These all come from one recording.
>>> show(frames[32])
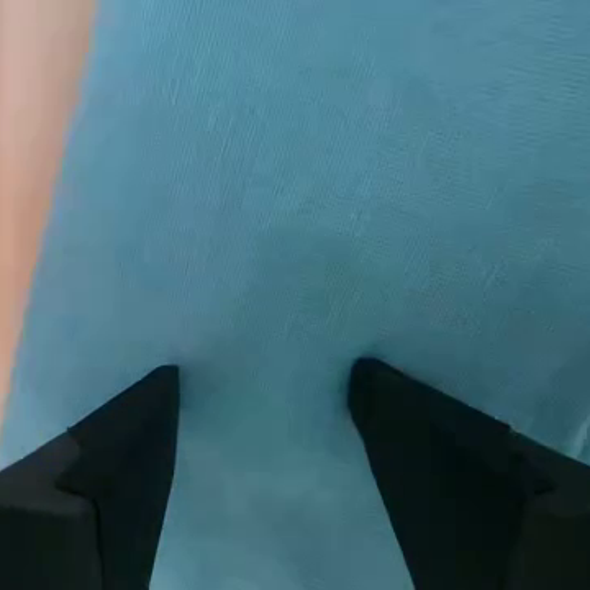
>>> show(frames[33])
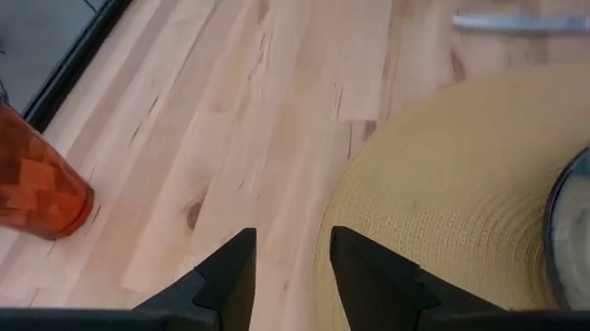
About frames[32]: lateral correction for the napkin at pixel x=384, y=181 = 19 millimeters right
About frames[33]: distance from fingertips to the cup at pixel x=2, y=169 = 231 millimeters
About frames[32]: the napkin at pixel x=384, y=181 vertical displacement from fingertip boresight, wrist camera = 43 millimeters up
